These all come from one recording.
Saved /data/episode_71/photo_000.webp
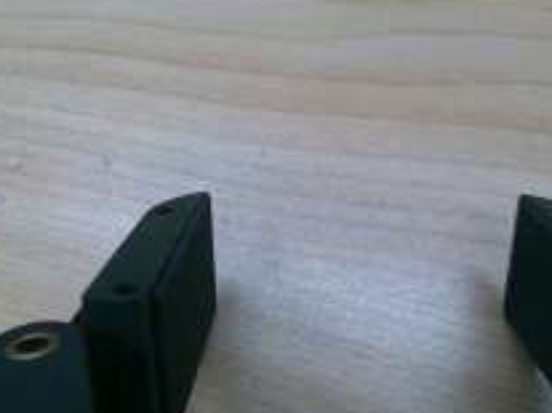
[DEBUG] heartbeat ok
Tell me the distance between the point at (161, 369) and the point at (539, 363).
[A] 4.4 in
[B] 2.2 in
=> B
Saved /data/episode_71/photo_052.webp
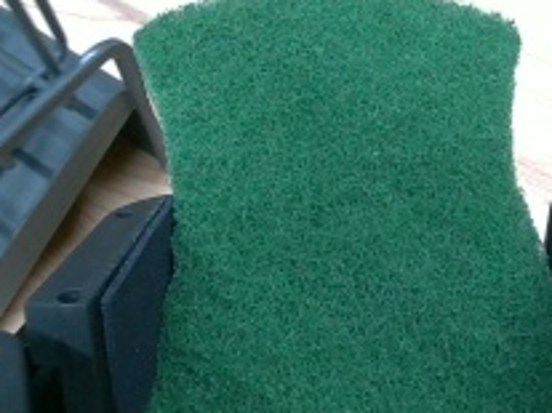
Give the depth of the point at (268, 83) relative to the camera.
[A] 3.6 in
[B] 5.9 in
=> A
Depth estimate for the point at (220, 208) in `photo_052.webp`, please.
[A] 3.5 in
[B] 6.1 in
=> A
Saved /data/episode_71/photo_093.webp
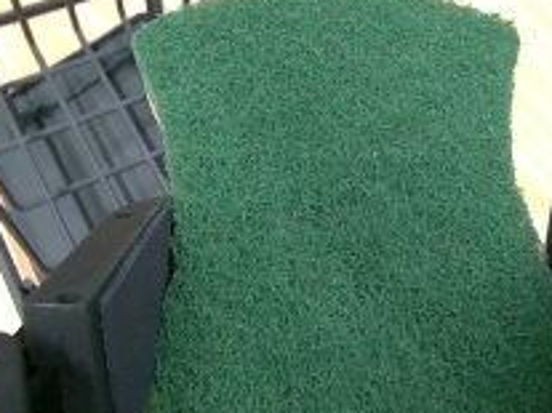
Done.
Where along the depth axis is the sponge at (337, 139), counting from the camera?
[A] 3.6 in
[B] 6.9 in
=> A
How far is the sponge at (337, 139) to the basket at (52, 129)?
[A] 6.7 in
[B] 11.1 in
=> A
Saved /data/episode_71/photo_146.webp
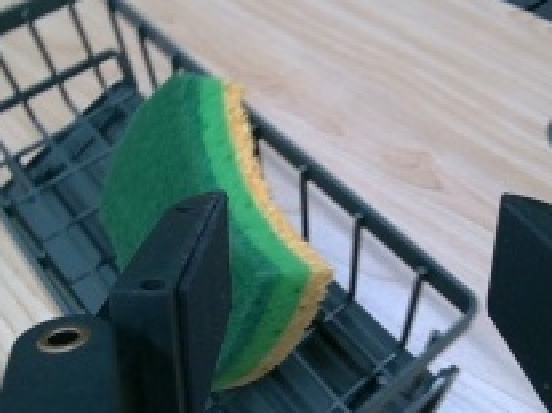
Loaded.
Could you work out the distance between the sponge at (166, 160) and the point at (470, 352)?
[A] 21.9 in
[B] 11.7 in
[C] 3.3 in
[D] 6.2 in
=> D
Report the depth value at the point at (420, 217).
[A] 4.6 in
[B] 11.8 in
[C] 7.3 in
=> B
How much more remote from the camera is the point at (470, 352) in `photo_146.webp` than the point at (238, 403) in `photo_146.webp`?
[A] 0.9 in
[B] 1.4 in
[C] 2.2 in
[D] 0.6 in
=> B
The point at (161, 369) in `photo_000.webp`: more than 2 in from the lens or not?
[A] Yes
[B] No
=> A
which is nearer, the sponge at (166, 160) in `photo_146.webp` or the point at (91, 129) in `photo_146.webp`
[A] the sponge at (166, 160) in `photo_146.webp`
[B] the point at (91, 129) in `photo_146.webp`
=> A
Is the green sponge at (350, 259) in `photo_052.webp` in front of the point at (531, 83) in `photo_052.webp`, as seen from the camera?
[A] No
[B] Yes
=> B
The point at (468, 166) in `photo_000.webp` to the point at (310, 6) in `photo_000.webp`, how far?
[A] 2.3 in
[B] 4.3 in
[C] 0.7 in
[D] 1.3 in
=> A
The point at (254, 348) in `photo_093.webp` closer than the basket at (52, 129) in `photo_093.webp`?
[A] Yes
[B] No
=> A
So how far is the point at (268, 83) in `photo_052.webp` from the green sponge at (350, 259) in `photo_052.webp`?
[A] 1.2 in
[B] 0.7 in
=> A
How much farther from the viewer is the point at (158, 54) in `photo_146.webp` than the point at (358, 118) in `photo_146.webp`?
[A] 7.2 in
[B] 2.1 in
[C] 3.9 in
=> B
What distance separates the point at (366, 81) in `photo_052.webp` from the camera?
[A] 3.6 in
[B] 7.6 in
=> A
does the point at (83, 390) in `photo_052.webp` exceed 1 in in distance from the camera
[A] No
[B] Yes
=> B
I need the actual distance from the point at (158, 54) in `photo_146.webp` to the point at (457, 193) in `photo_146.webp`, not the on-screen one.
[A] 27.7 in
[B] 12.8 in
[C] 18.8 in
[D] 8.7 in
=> D
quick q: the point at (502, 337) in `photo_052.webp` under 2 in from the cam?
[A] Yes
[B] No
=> B
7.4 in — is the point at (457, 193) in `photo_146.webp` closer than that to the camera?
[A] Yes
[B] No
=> B
